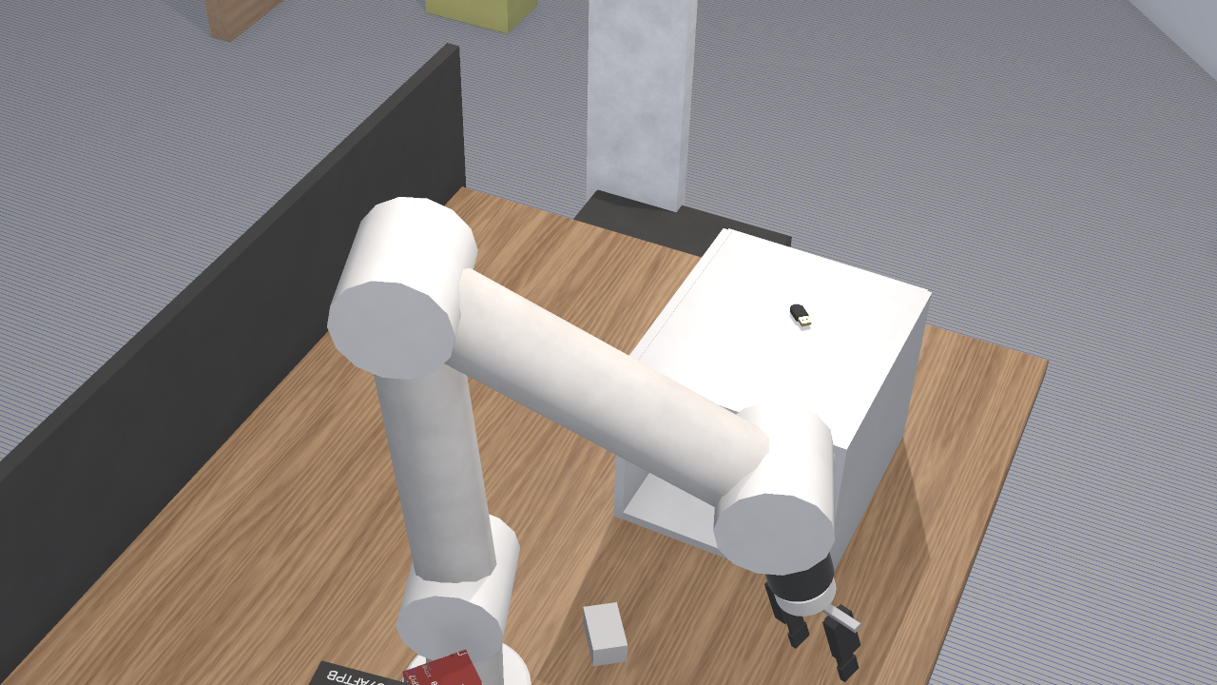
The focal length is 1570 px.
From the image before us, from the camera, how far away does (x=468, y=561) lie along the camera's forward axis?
1483 mm

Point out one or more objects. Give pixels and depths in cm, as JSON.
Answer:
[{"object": "plug", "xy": [800, 315], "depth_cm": 180.5}]

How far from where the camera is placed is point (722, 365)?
5.741 feet

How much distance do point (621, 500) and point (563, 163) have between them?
230.5cm

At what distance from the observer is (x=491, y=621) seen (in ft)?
4.921

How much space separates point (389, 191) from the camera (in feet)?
7.171

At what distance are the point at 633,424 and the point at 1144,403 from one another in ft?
7.870

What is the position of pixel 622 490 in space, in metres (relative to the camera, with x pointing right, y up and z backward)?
(0.016, -0.175, -1.860)

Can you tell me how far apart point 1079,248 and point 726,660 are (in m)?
2.416

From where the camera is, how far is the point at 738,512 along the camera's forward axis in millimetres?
1347

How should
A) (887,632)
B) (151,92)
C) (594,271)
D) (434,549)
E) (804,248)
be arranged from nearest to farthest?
1. (434,549)
2. (887,632)
3. (594,271)
4. (804,248)
5. (151,92)

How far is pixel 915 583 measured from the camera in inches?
71.88

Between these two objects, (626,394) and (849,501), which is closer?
(626,394)

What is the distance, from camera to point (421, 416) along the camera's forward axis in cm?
135.3

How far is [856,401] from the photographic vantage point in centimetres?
171.0

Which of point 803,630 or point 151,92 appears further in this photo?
point 151,92

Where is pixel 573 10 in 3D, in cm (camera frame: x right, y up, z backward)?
(-10.3, 98.5, -467.4)

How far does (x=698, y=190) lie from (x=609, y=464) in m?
2.119
